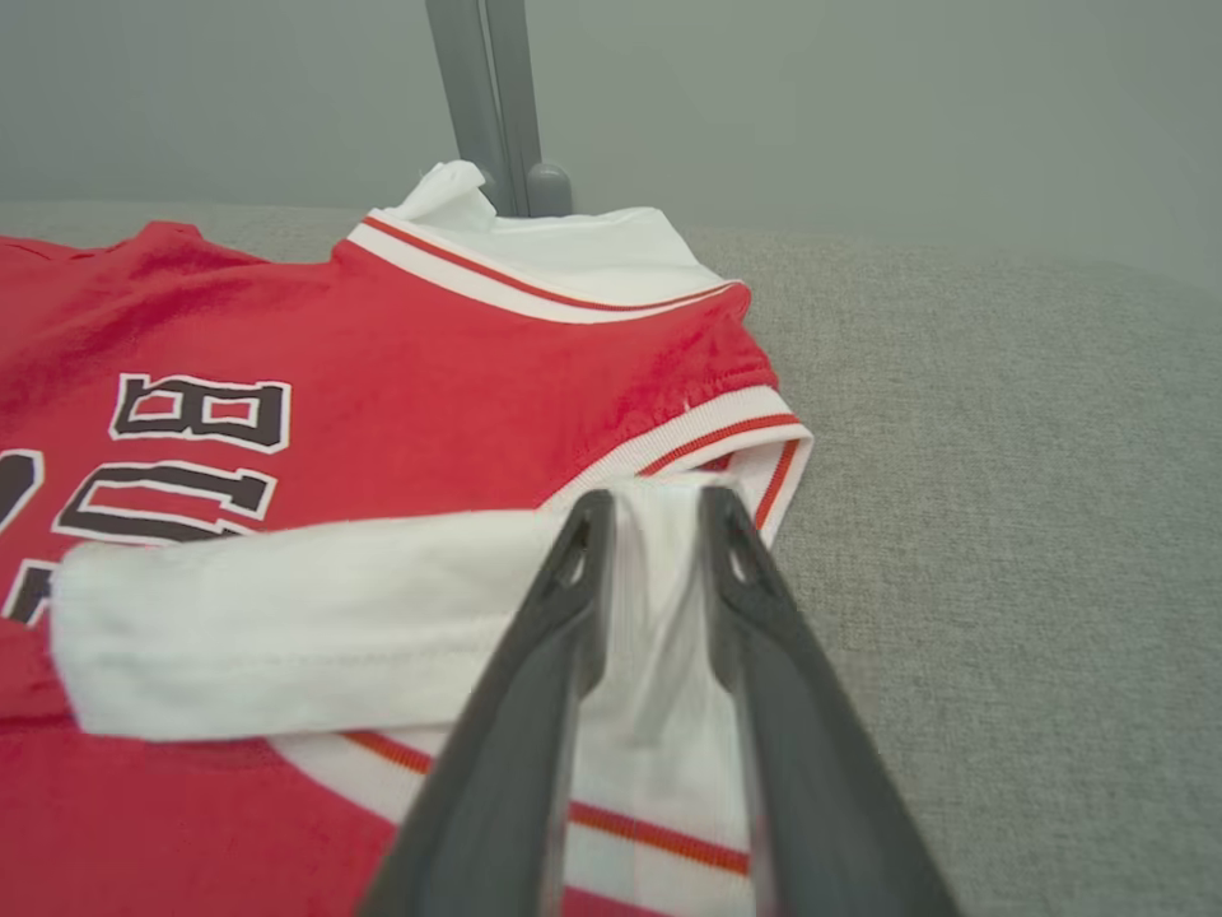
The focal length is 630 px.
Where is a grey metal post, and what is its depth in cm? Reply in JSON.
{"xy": [488, 102], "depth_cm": 47.3}
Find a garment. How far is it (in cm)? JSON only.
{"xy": [330, 331], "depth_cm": 19.8}
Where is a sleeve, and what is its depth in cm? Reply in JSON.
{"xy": [330, 613], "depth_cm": 12.3}
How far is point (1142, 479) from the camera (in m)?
0.191
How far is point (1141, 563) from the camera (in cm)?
17.3
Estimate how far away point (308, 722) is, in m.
0.121
